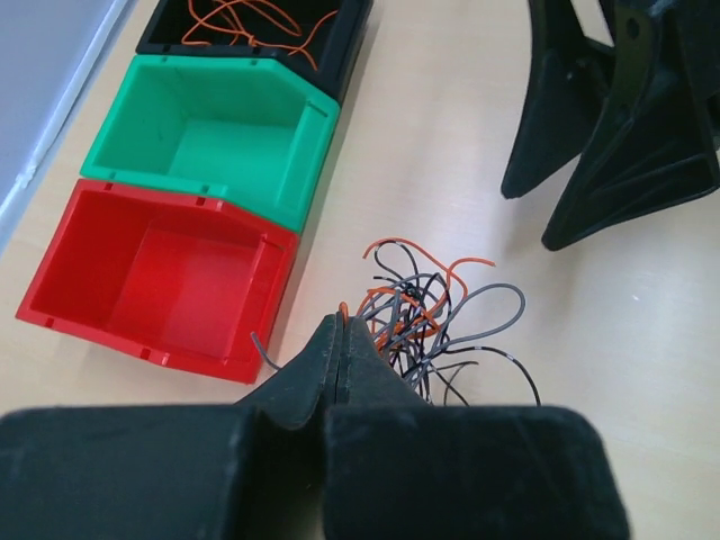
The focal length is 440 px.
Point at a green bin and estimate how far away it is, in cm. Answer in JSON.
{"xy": [236, 129], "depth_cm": 42.6}
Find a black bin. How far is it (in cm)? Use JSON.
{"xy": [333, 47], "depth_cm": 37.8}
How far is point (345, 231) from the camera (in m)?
0.37
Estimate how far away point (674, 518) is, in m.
0.26
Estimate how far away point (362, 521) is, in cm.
2.9
